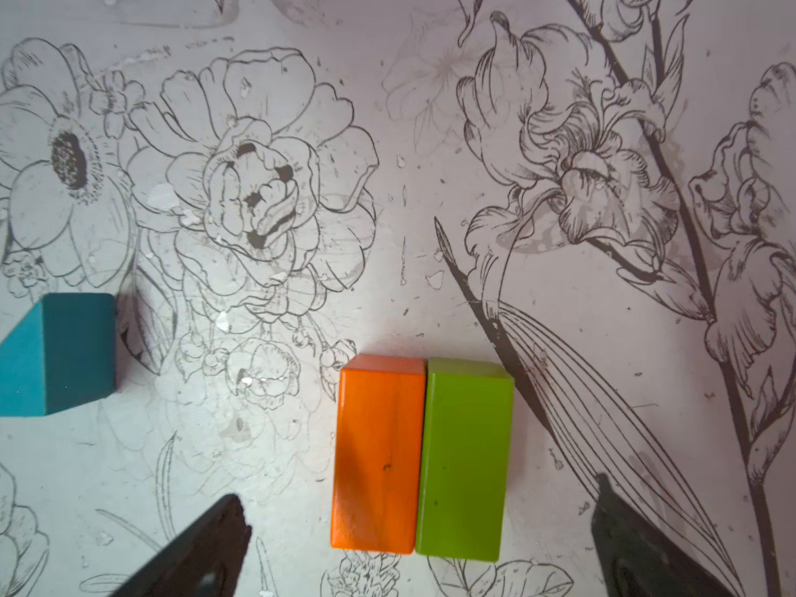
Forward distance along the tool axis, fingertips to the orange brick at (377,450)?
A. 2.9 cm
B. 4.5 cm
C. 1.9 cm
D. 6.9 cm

A

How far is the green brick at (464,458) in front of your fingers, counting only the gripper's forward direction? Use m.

0.027 m

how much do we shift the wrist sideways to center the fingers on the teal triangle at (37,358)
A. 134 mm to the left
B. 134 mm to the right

A

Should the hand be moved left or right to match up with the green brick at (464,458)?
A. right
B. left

A

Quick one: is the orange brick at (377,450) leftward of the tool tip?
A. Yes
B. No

A

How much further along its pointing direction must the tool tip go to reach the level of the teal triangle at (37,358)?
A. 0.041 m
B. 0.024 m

A

